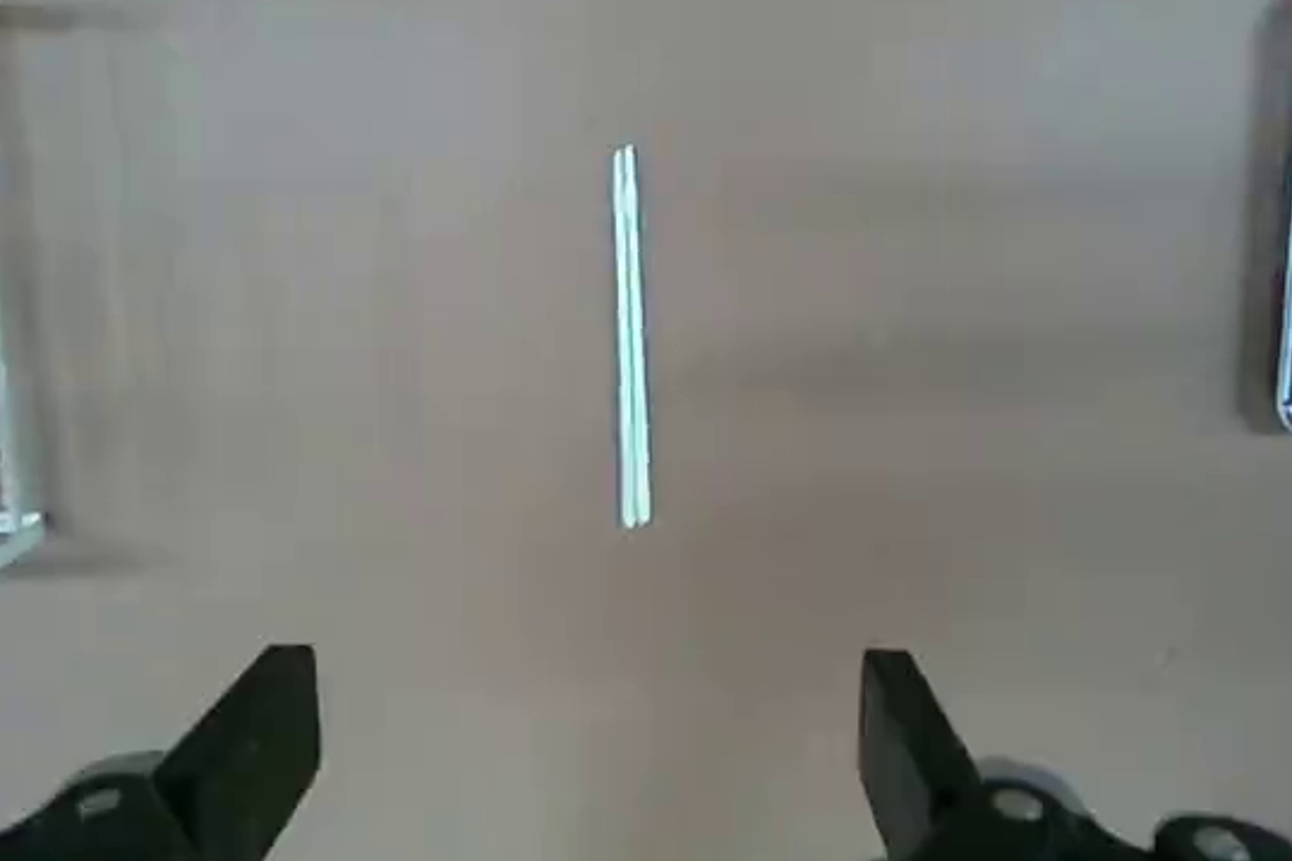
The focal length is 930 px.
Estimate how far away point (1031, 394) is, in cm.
56.7
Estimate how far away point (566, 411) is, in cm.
56.4
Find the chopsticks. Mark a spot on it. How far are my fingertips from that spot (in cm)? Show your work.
Where the fingertips would meet: pixel (595, 663), depth ≈ 15.6 cm
Chopsticks: pixel (629, 336), depth ≈ 55.4 cm
Forward = object depth - fingertip depth = 55.4 - 15.6 = 39.8 cm
Right of the fingertips ≈ -0.1 cm
Down from the fingertips ≈ -6.5 cm
Distance = sqrt(forward^2 + right^2 + down^2) = sqrt(39.8^2 + (-0.1)^2 + (-6.5)^2) = 40.3 cm
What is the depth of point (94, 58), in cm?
51.4
